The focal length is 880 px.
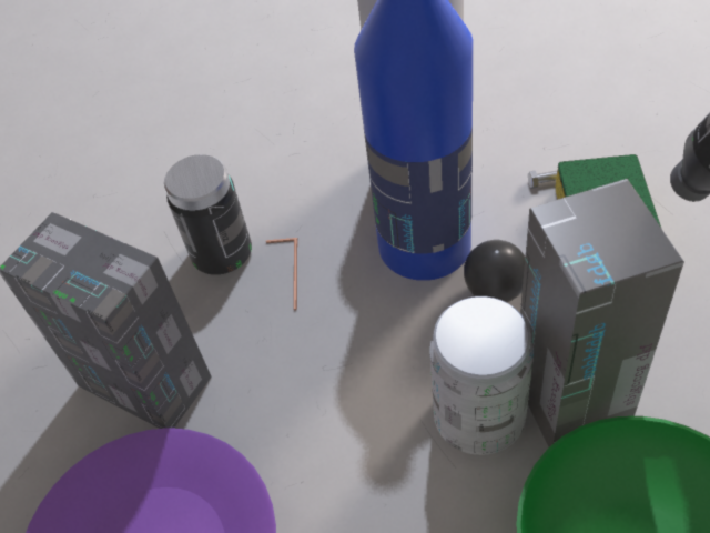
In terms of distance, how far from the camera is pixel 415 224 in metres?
0.744

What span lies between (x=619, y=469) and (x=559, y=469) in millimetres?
49

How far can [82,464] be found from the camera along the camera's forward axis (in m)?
0.702

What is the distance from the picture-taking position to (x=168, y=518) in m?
0.689

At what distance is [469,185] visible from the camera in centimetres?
74.6

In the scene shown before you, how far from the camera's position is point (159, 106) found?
988 millimetres

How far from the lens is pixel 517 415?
0.662 meters

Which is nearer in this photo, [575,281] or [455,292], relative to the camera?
[575,281]

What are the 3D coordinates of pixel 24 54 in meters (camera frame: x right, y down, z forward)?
(-0.398, -0.255, 1.069)

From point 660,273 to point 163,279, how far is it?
345 mm

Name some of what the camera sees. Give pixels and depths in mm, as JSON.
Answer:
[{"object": "box", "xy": [594, 304], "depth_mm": 537}, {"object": "hex key", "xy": [295, 265], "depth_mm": 828}, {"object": "ball", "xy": [495, 270], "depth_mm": 742}]

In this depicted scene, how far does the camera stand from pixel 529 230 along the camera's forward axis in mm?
580

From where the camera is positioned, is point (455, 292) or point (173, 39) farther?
point (173, 39)

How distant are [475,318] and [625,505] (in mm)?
185

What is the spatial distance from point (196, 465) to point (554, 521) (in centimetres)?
27.9

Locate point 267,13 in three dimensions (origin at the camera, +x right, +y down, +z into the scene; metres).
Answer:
(-0.105, -0.306, 1.071)

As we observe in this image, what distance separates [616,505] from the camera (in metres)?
0.659
